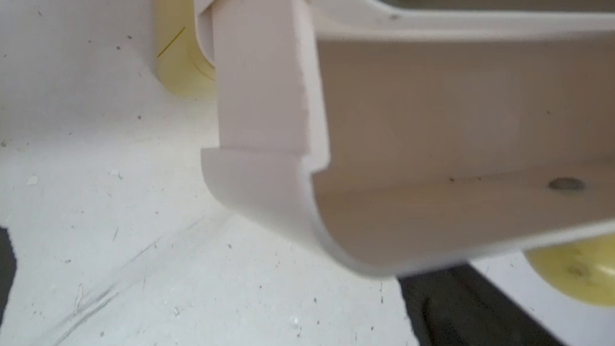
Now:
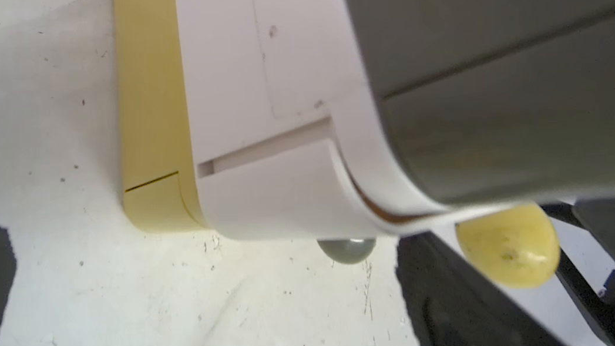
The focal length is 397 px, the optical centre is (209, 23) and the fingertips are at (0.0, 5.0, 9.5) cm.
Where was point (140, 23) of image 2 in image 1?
out of view
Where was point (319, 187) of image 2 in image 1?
[279, 12]
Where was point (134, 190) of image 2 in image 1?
[162, 54]
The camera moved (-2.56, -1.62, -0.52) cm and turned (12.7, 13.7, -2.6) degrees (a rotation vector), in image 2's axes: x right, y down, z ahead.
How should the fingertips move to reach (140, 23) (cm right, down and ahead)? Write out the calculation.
In image 1: out of view, so can't triangulate
Depth ≈ 17.4 cm
Right of the camera = (x − centre x) × depth / focal length = (140 − 209) × 17.4 / 397 = -3.0 cm
Down from the camera = (y − centre y) × depth / focal length = (23 − 23) × 17.4 / 397 = 0.0 cm
From the fingertips = (right, down, depth) − fingertips = (-3.0, 0.0, 17.4) − (0.0, 5.0, 9.5) = (-3.0, -5.0, 7.9) cm
Is that point where the fingertips would close? no
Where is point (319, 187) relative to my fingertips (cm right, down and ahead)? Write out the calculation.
In image 1: (279, 12)
Lens distortion: small
Without the rotation = (279, 12) rotated by (-12.7, -13.7, 2.6) degrees = (182, 102)
Disparity in x = 182 − 319 = -137 px
Pixels from centre = 182 − 209 = -27 px
Depth = (focal length × move right − pixels from centre × move ahead) / disparity = (397 × (-2.56) − (-27) × (-0.52)) / (-137) = (-1016.32 − 14.04) / (-137) = -1030.36 / (-137) = 7.5 cm
Right of the camera ≈ 2.1 cm
Down from the camera ≈ 2.9 cm
From the fingertips = (right, down, depth) − fingertips = (2.1, 2.9, 7.5) − (0.0, 5.0, 9.5) = (2.1, -2.1, -2.0) cm
Is that point where the fingertips would close? no
